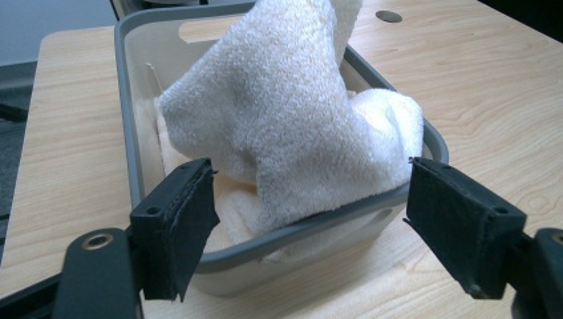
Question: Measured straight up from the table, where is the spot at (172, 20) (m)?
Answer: Its height is 0.079 m.

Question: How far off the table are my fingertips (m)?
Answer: I'd estimate 0.130 m.

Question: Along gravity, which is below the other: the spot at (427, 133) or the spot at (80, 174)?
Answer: It's the spot at (80, 174).

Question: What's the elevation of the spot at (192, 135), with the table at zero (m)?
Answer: Its height is 0.102 m.

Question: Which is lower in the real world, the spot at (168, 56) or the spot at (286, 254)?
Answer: The spot at (168, 56) is lower.

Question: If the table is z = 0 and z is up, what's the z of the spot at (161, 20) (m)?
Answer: Its height is 0.080 m.

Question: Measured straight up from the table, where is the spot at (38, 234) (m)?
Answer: It's 0.000 m up.

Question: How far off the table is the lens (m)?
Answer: The camera is at 0.221 m.

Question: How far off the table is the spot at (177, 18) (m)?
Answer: Its height is 0.080 m.

